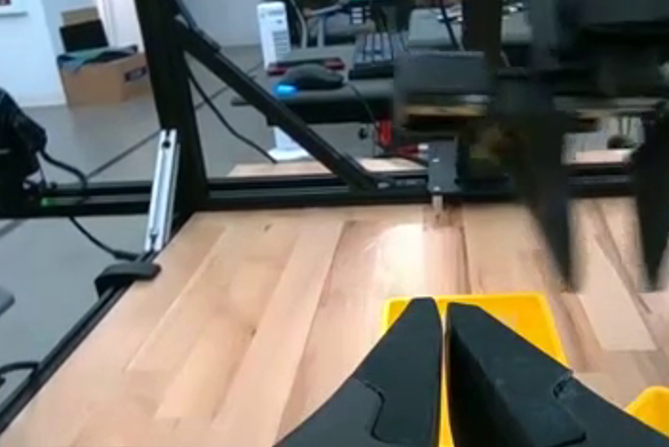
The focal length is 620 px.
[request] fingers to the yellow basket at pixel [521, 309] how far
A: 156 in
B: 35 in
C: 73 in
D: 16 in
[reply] D
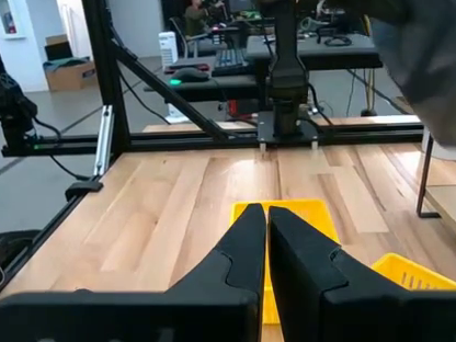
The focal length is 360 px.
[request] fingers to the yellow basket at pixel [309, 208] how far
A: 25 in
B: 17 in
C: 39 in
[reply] B
